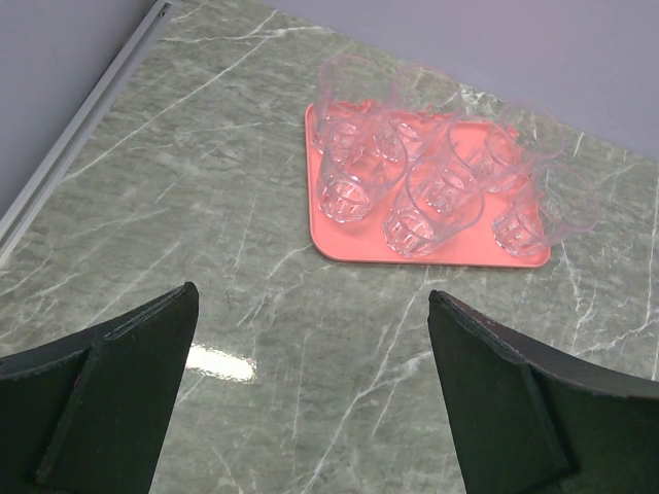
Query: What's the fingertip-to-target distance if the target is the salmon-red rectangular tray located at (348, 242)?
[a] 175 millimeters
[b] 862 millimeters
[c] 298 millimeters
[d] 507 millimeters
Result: c
